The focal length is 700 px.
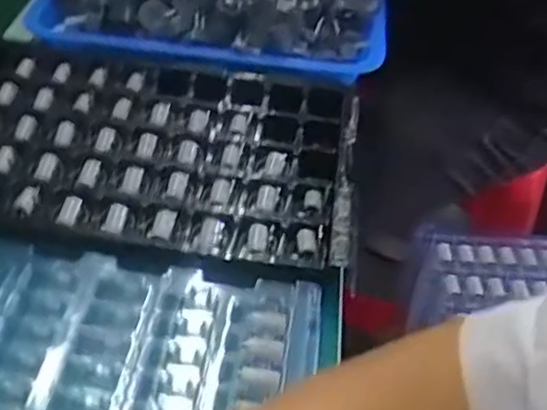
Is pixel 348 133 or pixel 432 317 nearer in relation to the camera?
pixel 348 133

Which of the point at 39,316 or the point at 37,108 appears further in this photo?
the point at 37,108

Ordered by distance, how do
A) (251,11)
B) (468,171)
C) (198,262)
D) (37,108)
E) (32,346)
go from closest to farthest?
(32,346) → (198,262) → (37,108) → (251,11) → (468,171)

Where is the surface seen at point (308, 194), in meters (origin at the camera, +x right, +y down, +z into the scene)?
(0.024, -0.007, 0.488)

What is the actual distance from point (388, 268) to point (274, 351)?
917mm

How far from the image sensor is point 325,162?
1.678ft

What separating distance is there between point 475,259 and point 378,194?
38.1 cm

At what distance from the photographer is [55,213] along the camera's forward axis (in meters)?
0.46

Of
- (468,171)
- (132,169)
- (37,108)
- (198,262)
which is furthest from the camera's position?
(468,171)

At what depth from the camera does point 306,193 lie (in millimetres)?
492

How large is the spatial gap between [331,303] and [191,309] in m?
0.08

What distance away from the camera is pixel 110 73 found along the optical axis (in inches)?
23.02

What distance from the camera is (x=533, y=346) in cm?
29.2

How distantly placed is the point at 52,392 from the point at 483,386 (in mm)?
212

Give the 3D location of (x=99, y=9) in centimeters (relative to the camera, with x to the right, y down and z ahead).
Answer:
(-16.2, -18.3, 63.6)

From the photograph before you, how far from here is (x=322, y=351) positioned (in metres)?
0.41

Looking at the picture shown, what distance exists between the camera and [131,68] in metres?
0.58

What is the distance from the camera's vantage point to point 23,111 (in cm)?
53.3

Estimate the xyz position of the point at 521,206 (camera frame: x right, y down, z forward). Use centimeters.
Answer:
(39.3, 0.2, 115.3)

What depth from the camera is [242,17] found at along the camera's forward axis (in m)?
0.60

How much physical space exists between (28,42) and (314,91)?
0.851ft

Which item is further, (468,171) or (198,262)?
(468,171)

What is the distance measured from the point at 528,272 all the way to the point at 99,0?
0.47 m
